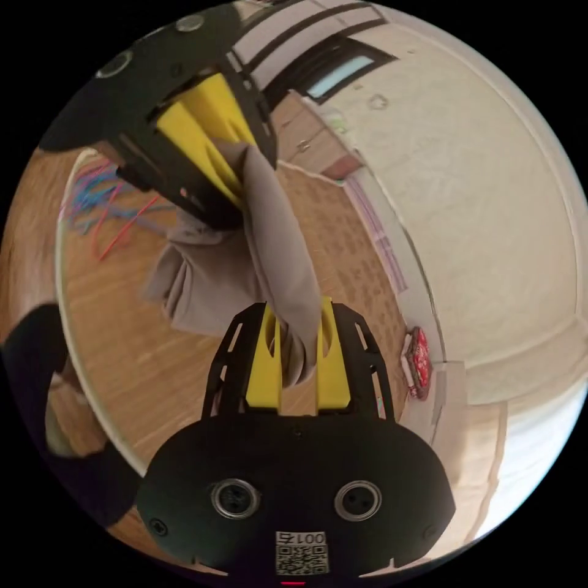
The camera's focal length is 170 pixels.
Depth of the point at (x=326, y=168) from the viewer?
126.0 cm, roughly.
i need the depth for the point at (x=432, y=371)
The camera is 148.9 cm from the point at (x=432, y=371).
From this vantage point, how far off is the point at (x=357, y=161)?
It's about 125.5 cm away.
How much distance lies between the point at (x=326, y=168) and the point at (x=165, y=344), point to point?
Somewhere around 166.7 cm.
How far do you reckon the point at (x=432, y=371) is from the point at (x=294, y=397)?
The distance is about 188.1 cm.
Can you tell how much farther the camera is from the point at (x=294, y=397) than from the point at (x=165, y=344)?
The point at (x=294, y=397) is 20.3 cm farther back.
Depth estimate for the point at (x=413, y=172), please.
111.0 cm, roughly.
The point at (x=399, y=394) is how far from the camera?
I'd estimate 114.9 cm.
